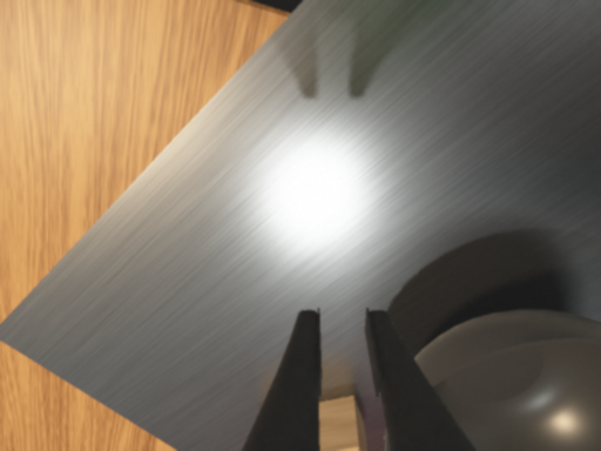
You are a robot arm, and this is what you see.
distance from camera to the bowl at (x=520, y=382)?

0.290 m

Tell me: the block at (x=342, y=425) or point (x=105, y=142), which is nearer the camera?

point (x=105, y=142)

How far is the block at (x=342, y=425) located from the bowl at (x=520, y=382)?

0.131 m

